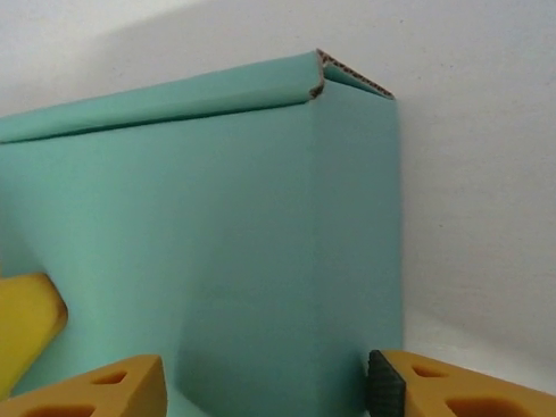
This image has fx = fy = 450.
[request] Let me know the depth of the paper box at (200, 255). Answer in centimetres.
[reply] 8.6 cm.
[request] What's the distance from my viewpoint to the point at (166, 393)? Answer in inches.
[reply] 3.7 in.
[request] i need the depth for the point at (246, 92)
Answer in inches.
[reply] 3.0 in.
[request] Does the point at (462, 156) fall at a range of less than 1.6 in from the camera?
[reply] No.
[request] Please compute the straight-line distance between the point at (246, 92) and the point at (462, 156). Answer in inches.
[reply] 2.0 in.
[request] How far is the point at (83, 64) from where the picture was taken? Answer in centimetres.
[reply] 15.5 cm.
